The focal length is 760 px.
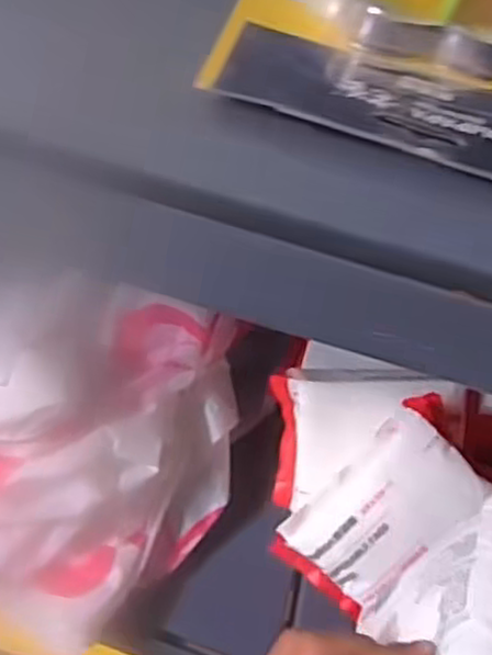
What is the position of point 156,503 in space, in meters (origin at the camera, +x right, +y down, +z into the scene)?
(-0.066, 0.122, 0.547)

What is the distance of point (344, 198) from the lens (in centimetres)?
24.0

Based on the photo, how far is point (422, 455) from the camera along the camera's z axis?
1.726ft

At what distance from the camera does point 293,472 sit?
23.05 inches

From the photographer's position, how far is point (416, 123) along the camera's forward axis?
0.25m

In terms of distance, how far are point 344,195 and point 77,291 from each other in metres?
0.35

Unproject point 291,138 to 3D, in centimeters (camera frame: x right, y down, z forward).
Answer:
(1.3, -6.0, 24.3)

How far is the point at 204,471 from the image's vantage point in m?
0.57

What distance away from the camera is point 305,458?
0.57 metres

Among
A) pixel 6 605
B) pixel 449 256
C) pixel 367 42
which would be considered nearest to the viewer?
pixel 449 256

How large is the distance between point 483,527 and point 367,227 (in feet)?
0.61

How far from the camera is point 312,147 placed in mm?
242

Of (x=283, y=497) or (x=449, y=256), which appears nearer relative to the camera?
(x=449, y=256)

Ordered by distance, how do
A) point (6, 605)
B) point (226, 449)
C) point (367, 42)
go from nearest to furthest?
point (367, 42) < point (6, 605) < point (226, 449)

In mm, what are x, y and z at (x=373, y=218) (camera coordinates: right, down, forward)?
(37, -34, 238)

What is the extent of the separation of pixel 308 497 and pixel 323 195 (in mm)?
368

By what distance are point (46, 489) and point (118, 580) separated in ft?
0.25

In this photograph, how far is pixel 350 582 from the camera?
0.53 m

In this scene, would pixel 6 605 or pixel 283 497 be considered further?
pixel 283 497

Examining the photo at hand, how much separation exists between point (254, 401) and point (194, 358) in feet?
0.25

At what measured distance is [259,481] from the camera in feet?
2.02

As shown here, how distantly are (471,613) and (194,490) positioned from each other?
26.5 cm
